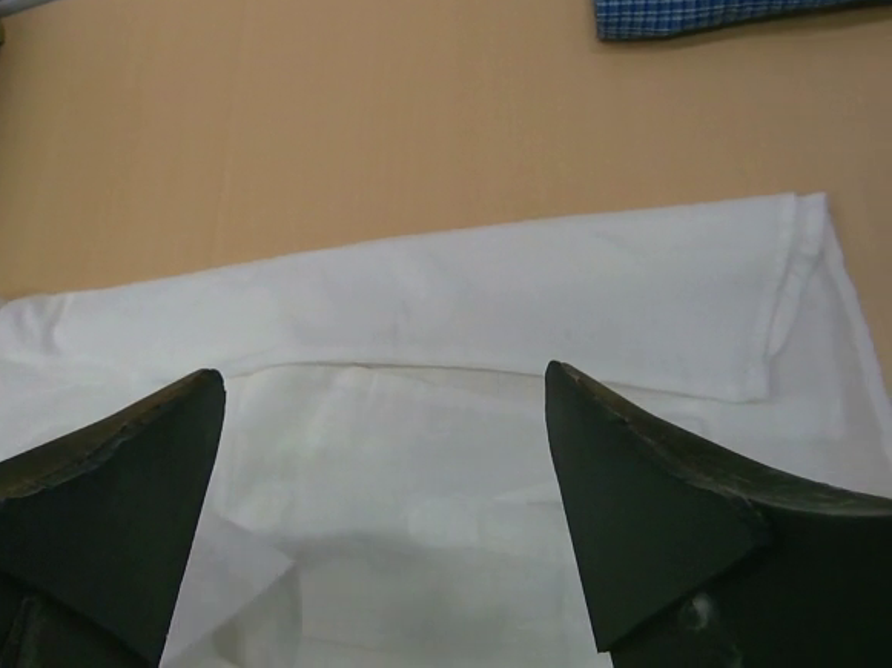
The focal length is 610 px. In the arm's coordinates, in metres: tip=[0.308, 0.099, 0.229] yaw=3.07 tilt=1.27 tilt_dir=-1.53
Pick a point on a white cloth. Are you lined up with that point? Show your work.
White cloth: pixel (386, 459)
Going straight down, the gripper lands at: (524, 465)
Error right in the picture ≈ -0.078 m
Error up in the picture ≈ 0.007 m
Picture right, in the arm's axes = (cos(yaw), sin(yaw)) = (cos(3.07), sin(3.07)) = (-0.997, 0.072)
Picture up, in the arm's axes = (-sin(yaw), cos(yaw)) = (-0.072, -0.997)
Move = error right · picture right + error up · picture up = -0.078 · (-0.997, 0.072) + 0.007 · (-0.072, -0.997) = (0.077, -0.013) m
Goal = tip + move = (0.308, 0.099) + (0.077, -0.013) = (0.385, 0.086) m
Distance to move = √(0.077² + (-0.013)²) = 0.078 m
Lined up (within 0.02 m)? 0.078 ≥ 0.02, so no
